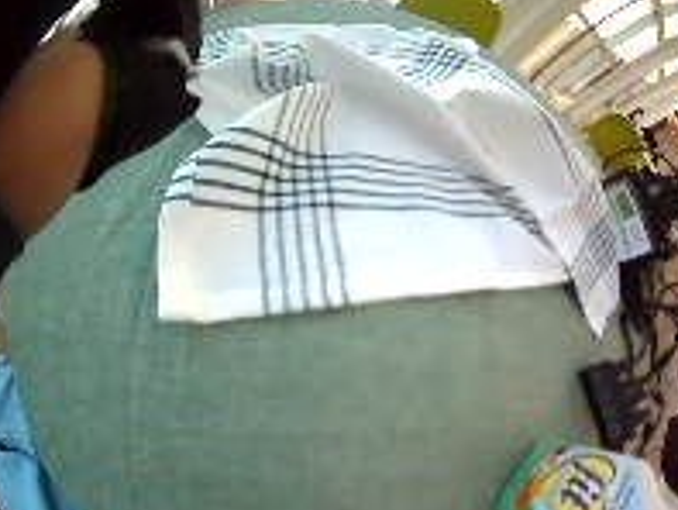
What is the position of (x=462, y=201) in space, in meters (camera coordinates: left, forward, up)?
(-0.099, 0.217, 0.048)

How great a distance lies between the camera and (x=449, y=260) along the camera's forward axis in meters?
0.19

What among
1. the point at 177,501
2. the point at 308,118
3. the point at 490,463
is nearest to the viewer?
the point at 177,501

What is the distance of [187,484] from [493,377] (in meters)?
0.21

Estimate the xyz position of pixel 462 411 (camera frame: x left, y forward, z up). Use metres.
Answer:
(-0.079, 0.150, -0.099)

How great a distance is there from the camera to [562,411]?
164 mm

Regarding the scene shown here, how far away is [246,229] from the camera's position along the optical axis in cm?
16.5

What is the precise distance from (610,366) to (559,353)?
75 millimetres

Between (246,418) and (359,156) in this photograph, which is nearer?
(246,418)

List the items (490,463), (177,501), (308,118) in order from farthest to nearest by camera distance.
(308,118)
(490,463)
(177,501)

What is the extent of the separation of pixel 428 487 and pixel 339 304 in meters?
0.13

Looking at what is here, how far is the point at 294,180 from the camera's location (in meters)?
0.19

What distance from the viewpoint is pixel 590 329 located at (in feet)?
0.69

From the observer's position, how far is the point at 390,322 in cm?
16.6

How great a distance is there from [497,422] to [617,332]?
25.0 centimetres

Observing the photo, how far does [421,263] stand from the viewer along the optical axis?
0.606 ft

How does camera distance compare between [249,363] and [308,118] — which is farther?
[308,118]

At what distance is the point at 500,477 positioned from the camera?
5.19 inches

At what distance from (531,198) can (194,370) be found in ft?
0.99

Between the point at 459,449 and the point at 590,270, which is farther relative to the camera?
the point at 590,270

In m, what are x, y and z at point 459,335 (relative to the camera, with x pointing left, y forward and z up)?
(-0.081, 0.173, -0.053)

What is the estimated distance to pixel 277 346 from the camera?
0.15 m

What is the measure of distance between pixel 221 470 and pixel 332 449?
6.3 centimetres
